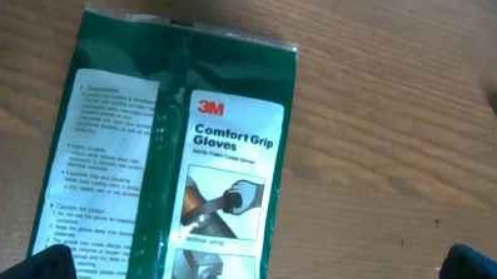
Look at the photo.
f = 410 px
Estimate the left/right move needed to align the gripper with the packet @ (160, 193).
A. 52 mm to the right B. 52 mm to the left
B. 52 mm to the left
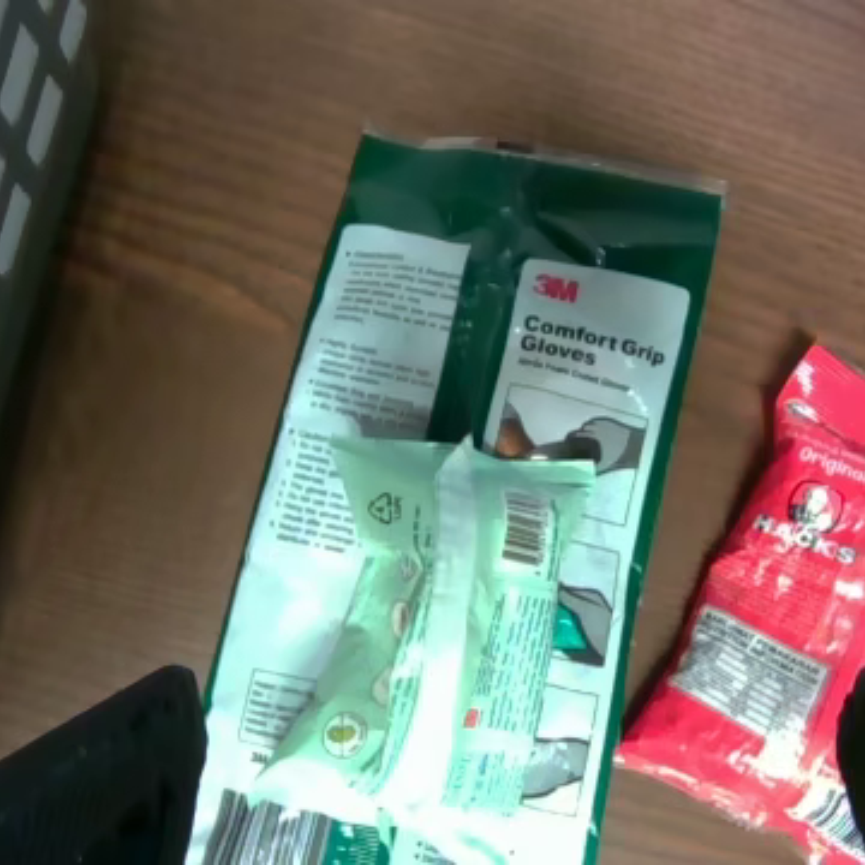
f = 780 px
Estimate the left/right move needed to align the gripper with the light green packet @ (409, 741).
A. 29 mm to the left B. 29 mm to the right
A. 29 mm to the left
